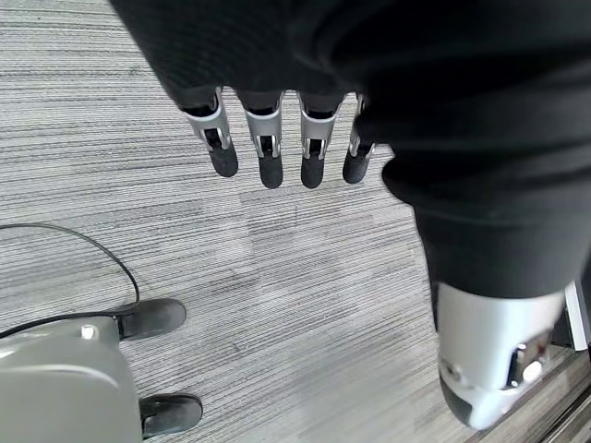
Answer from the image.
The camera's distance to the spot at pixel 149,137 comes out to 56.5 centimeters.
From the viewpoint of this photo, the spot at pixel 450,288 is 7.7 centimeters away.
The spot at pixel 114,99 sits 54.8 centimeters from the camera.
